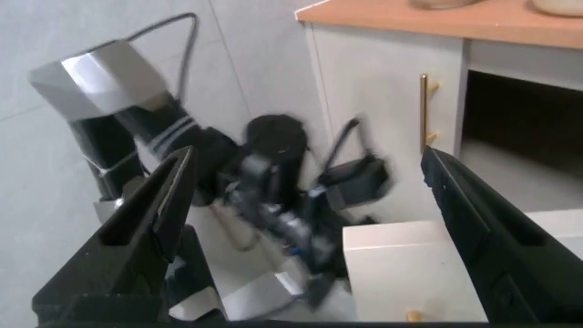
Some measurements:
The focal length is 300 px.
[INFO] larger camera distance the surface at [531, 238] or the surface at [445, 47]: the surface at [445, 47]
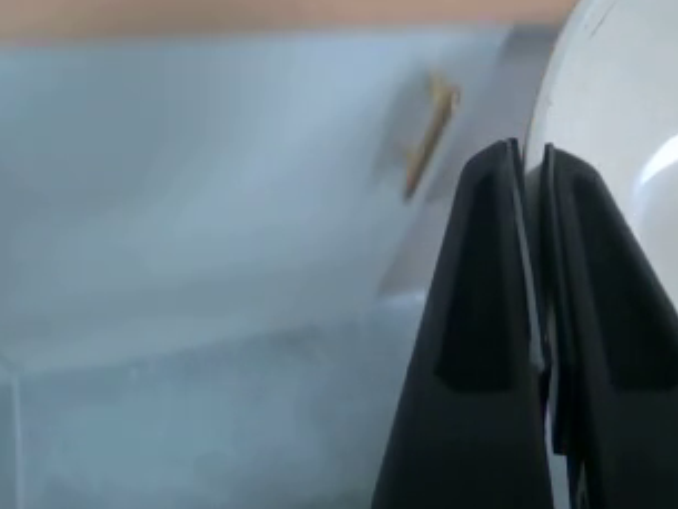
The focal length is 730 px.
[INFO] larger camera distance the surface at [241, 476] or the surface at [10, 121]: the surface at [241, 476]
